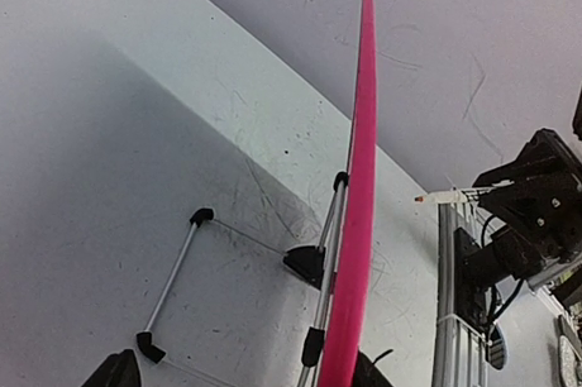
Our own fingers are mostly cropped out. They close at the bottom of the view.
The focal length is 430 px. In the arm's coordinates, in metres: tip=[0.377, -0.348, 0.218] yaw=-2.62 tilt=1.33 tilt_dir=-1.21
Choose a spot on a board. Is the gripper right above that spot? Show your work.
Board: at (346, 324)
Where the gripper would land: (242, 370)
Offset right in the image ≈ 0.005 m
Offset up in the image ≈ 0.001 m
Image right, in the arm's axes = (cos(yaw), sin(yaw)) = (cos(-2.62), sin(-2.62)) = (-0.867, -0.498)
Image up, in the arm's axes = (-sin(yaw), cos(yaw)) = (0.498, -0.867)
Move = offset right × image right + offset up × image up = 0.005 × (-0.867, -0.498) + 0.001 × (0.498, -0.867) = (-0.004, -0.003) m
Goal = tip + move = (0.377, -0.348) + (-0.004, -0.003) = (0.373, -0.351) m
Distance to move = √((-0.004)² + (-0.003)²) = 0.005 m
Lined up (within 0.02 m)? 0.005 < 0.02, so yes
